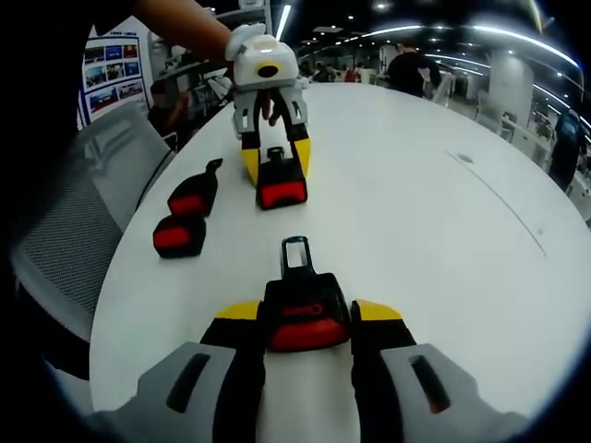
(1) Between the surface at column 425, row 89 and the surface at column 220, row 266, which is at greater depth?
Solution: The surface at column 425, row 89
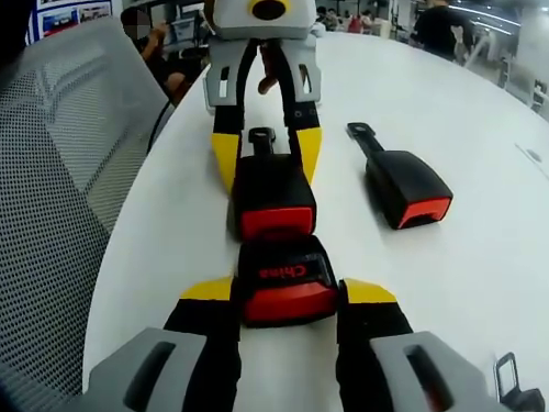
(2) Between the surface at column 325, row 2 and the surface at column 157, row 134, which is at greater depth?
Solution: The surface at column 325, row 2
